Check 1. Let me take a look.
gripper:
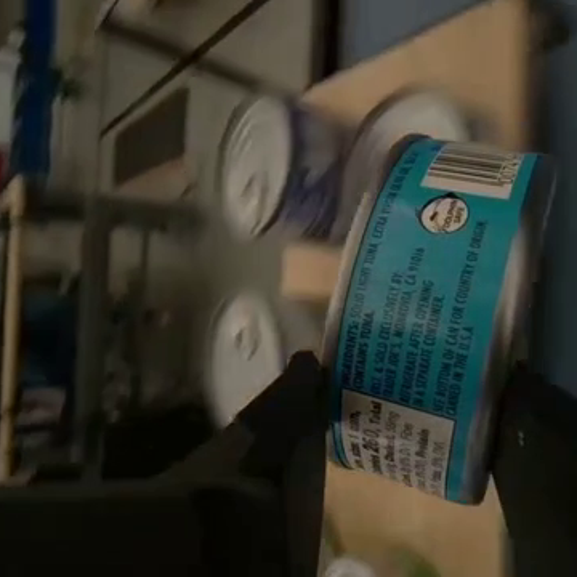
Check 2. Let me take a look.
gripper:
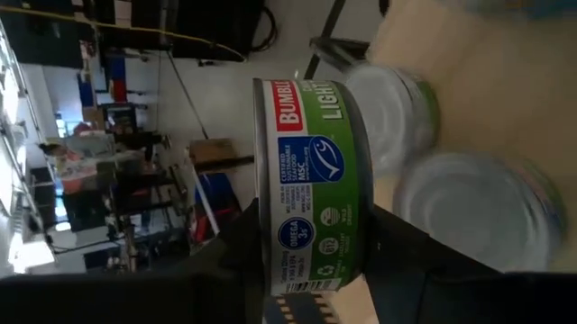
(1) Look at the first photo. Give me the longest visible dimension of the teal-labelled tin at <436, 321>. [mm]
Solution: 67 mm.
